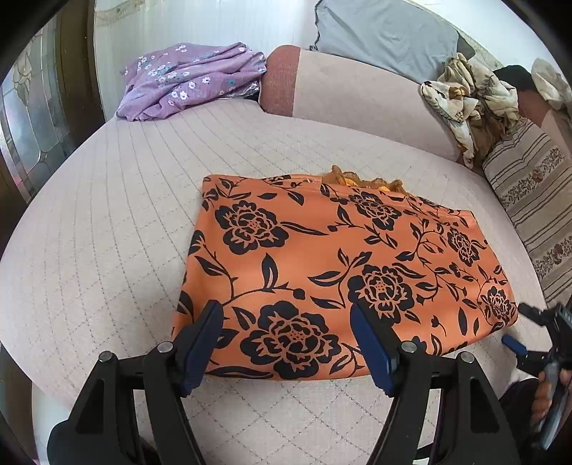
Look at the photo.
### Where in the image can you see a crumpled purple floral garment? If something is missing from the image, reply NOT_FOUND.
column 186, row 78

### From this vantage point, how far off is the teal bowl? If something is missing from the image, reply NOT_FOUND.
NOT_FOUND

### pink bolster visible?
yes

